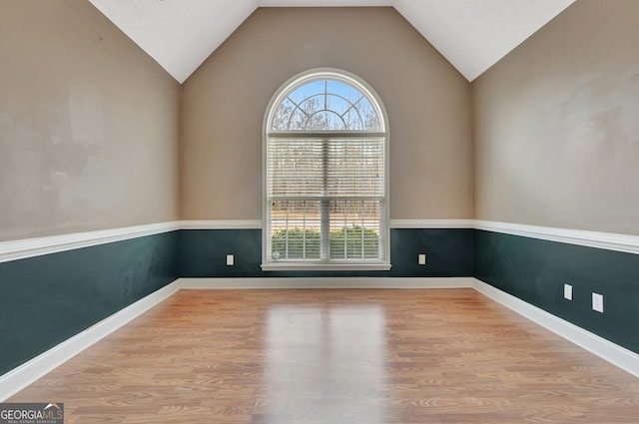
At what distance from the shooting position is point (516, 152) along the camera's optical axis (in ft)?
10.4

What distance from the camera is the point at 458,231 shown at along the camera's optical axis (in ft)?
13.1

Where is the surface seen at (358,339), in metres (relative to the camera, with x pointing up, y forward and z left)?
(-0.98, 2.50, -0.30)

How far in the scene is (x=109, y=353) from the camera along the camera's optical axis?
229cm

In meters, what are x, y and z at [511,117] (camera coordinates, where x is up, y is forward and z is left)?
(0.94, 3.24, -1.90)

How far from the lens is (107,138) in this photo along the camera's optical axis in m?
2.64

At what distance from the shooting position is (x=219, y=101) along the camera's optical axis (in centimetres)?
394

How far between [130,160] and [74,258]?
106 centimetres

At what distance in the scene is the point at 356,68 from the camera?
3.96 m

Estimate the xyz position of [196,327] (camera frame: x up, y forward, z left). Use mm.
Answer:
(-974, 2756, 1037)

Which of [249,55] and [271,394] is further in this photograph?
[249,55]

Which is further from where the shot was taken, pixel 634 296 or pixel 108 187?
pixel 108 187

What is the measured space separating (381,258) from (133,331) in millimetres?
2695

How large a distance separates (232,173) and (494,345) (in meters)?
3.16

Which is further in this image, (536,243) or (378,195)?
(378,195)

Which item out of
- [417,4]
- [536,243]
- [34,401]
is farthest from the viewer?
[417,4]

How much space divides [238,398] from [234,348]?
24.6 inches

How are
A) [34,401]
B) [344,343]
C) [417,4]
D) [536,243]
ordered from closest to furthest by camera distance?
[34,401] → [344,343] → [536,243] → [417,4]

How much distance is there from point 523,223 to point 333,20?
3.10m

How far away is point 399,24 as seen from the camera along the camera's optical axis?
3.94 meters

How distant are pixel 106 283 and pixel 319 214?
2.31 metres

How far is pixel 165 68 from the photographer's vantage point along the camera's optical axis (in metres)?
3.53

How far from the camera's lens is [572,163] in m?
2.49
